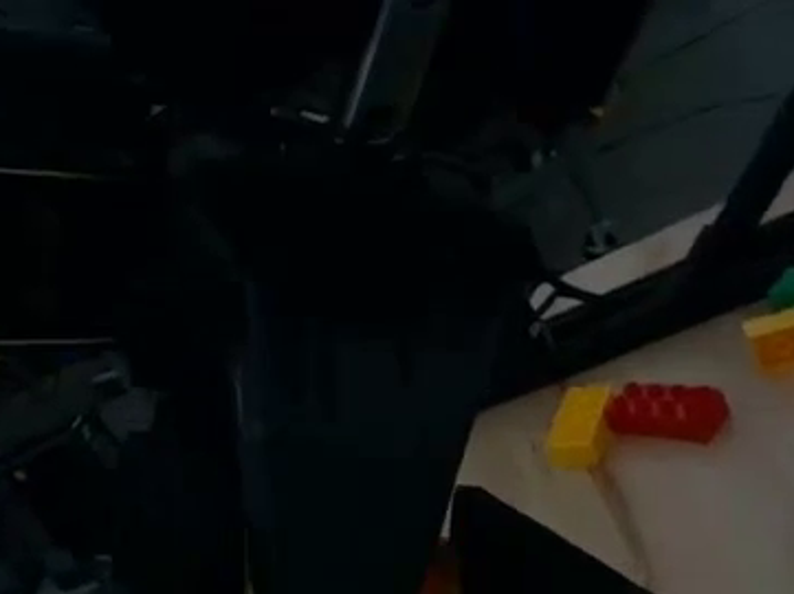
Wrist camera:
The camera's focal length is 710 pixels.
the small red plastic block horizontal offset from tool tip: Right: 0.223 m
